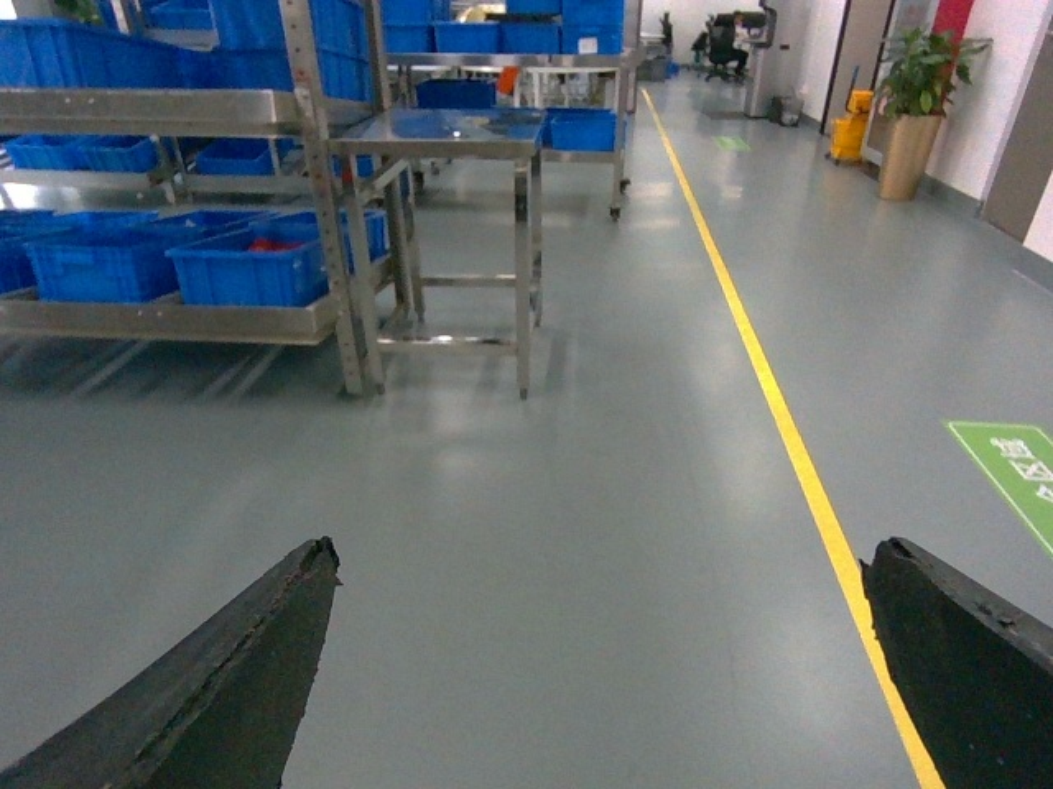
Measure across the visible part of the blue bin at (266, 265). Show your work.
Actual size ~ 38.9 cm
Edge pixels: (179, 279), (323, 257)
Size in pixels = sqrt((323 - 179)**2 + (279 - 257)**2) = 146 px
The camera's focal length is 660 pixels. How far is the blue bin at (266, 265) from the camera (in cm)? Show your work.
Distance = focal length * actual size / size in pixels = 660 * 38.9 / 146 = 175.8 cm
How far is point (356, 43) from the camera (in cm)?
212.0
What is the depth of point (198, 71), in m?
2.07
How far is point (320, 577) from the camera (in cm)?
9.2
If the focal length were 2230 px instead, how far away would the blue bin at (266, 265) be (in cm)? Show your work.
Distance = focal length * actual size / size in pixels = 2230 * 38.9 / 146 = 594.2 cm
